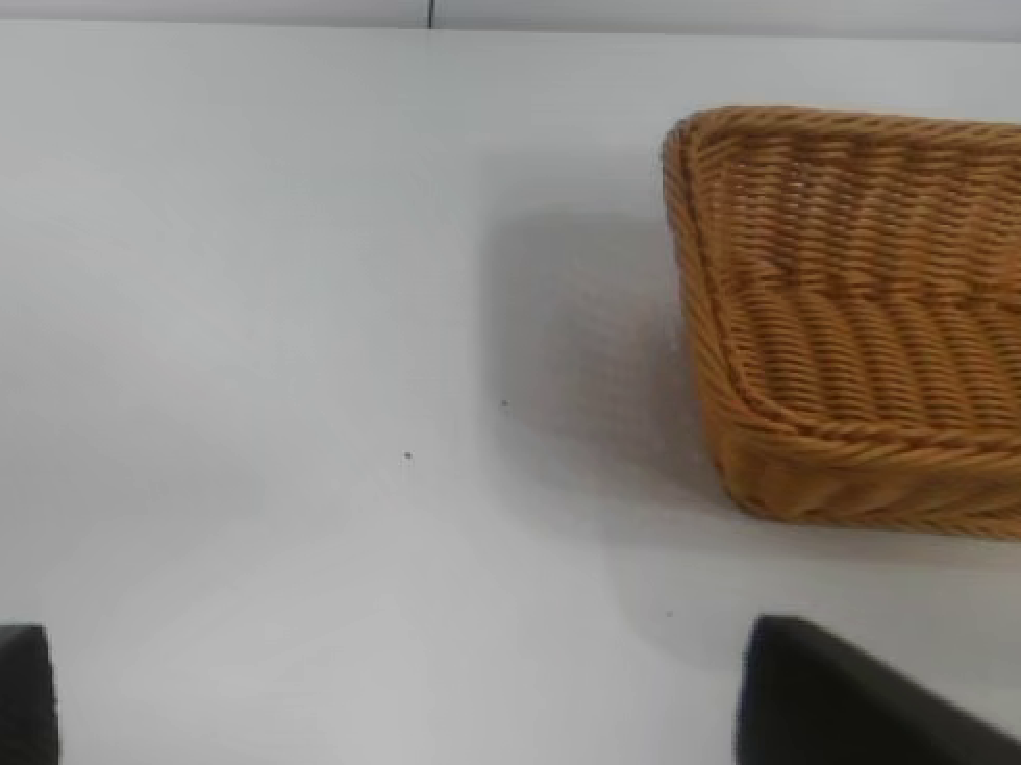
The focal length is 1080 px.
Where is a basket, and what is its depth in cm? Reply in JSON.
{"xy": [815, 447], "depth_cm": 36.6}
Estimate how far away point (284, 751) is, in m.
0.38
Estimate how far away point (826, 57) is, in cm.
66.1
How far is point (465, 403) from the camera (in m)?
0.48
